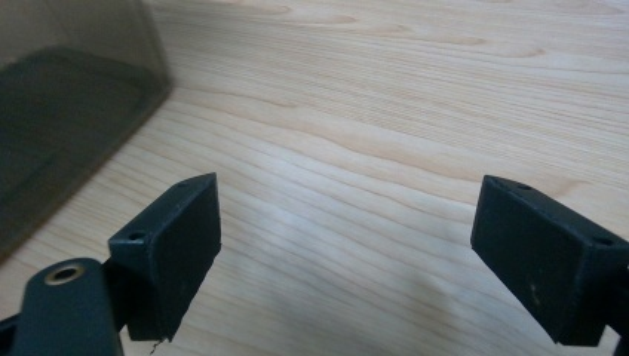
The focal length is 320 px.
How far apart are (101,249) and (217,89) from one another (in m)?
0.102

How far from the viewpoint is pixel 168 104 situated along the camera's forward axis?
18.1 cm

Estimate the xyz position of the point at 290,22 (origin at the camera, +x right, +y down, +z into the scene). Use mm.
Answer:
(-17, -108, 225)

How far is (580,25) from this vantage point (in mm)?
204

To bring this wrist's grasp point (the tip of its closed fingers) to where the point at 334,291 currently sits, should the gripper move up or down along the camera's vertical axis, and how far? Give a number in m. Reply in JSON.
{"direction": "down", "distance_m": 0.034}

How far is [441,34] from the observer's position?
0.207m

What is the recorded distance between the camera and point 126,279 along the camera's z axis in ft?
0.208

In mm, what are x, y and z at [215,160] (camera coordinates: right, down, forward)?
(-47, -8, 154)

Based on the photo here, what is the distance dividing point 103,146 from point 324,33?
0.488 feet

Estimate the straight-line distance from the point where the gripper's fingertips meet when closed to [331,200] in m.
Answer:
0.025

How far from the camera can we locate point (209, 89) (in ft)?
0.611

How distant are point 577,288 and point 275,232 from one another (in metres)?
0.095

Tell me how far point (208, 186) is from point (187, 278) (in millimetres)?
24

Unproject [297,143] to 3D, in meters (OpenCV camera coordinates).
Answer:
(-0.008, -0.017, 0.158)

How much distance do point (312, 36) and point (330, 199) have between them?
128 millimetres

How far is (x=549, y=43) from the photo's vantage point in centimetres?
19.5

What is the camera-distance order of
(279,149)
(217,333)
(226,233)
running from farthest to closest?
1. (279,149)
2. (226,233)
3. (217,333)

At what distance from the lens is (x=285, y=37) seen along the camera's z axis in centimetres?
21.4

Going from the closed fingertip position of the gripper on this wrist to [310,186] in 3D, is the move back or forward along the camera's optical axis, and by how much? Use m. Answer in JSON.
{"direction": "forward", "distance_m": 0.030}

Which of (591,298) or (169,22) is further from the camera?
(169,22)

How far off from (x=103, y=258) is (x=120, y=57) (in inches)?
5.79

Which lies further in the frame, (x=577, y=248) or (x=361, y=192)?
(x=361, y=192)

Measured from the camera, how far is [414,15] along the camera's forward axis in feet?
0.728

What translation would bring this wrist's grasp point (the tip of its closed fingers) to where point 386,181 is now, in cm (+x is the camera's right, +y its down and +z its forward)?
(2.3, -0.5, 2.9)

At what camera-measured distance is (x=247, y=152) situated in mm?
156

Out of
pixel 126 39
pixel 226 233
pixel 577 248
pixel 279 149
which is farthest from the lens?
pixel 126 39

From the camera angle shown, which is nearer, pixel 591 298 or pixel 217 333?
pixel 591 298
